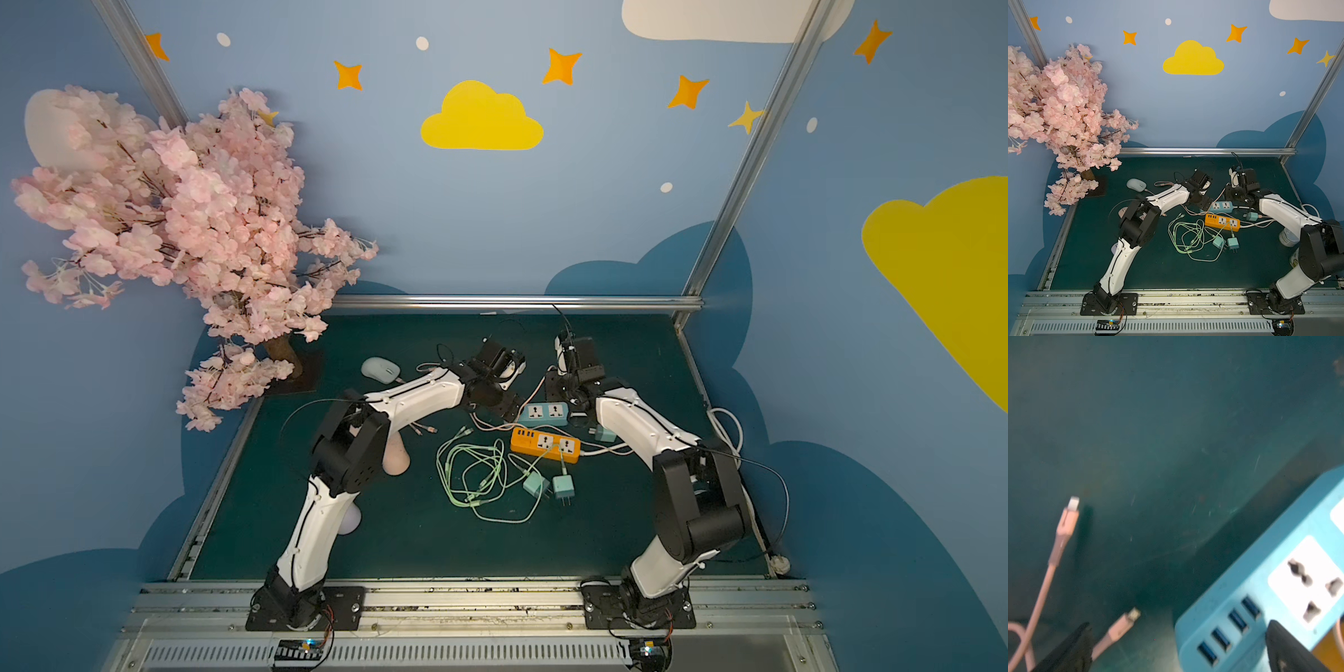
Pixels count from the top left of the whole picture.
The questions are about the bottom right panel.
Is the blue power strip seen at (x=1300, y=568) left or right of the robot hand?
right
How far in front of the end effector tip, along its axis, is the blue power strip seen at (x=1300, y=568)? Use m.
0.015
